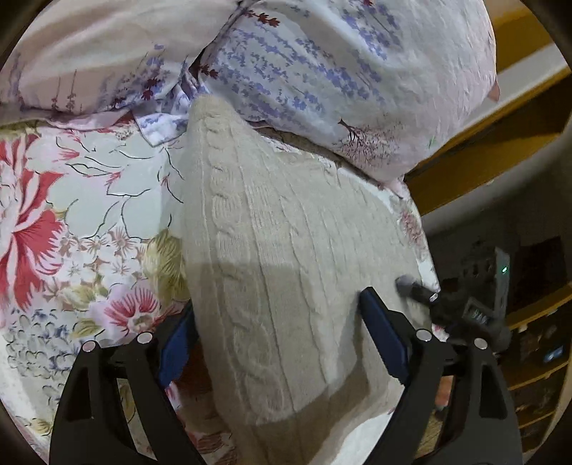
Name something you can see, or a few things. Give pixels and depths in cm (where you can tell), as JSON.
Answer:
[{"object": "folded beige sweater", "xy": [293, 250]}, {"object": "flowered bedsheet", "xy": [89, 215]}, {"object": "pillows", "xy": [340, 72], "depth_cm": 16.2}]

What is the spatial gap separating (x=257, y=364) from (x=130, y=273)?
7.9 cm

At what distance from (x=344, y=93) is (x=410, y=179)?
5.349 ft

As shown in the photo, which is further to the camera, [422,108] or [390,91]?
[422,108]

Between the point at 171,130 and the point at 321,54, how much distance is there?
0.463ft

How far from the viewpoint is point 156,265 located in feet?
0.352

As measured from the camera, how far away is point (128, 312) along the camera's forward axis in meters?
0.088

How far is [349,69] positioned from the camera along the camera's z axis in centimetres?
15.9

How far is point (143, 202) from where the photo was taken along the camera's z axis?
4.34 inches

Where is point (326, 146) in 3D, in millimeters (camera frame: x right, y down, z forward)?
(53, -112, 265)

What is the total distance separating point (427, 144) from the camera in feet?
0.894

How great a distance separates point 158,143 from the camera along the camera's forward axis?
12.8cm

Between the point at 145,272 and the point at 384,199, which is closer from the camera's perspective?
the point at 145,272

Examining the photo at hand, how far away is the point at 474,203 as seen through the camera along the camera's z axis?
1381 millimetres

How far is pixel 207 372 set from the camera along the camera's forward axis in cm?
9.7

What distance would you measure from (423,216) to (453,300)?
1.612m

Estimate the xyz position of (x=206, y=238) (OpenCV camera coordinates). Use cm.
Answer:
(-3.5, 0.2, 9.4)

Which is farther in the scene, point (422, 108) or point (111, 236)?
point (422, 108)
